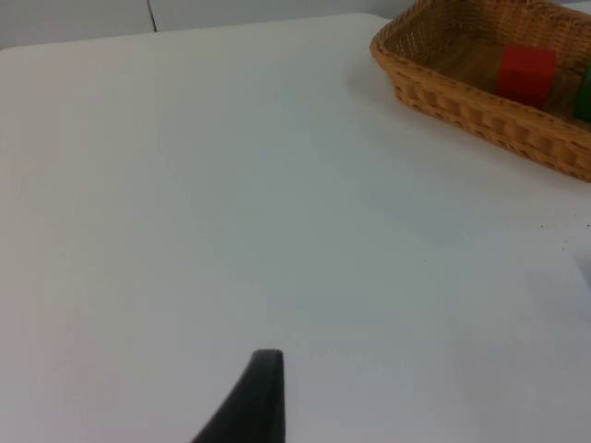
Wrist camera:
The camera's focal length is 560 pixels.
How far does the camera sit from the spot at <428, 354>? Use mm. The depth is 430 millimetres.
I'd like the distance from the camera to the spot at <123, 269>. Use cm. The spot at <123, 269> sits about 49.0 centimetres away.
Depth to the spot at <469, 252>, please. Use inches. The depth is 19.3 inches.
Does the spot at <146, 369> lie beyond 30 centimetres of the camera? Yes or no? yes
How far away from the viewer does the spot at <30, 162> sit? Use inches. Somewhere near 22.8 inches.
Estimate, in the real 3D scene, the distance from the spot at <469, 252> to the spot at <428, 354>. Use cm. Approximately 10.9 centimetres.
